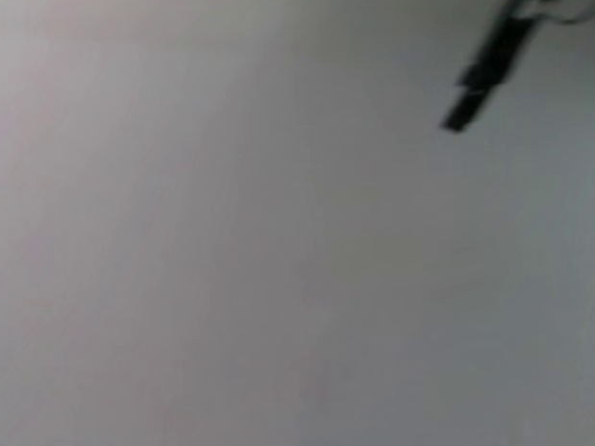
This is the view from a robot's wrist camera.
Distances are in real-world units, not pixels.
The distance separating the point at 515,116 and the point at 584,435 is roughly 283 mm.
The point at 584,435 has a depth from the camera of 477 mm.
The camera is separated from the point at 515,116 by 553 mm.
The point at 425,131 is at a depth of 541 mm.
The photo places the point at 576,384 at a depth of 490 mm.
